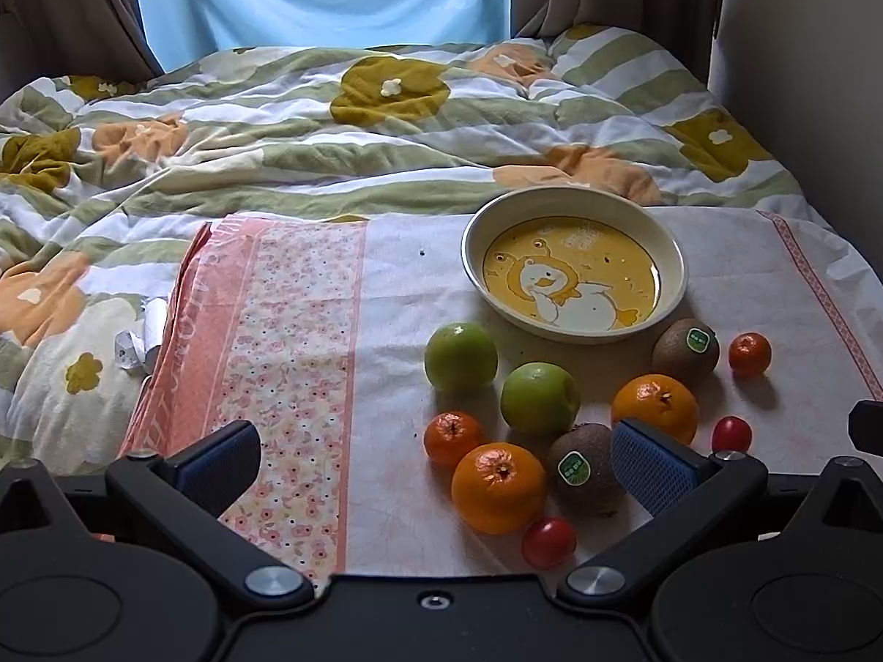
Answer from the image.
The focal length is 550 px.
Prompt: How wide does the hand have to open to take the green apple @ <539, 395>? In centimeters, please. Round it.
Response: 5 centimeters

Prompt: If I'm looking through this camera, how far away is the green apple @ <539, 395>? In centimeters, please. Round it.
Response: 35 centimeters

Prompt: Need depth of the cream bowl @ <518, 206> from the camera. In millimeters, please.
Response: 524 millimeters

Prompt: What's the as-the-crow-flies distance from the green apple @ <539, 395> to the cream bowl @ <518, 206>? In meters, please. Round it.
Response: 0.24 meters

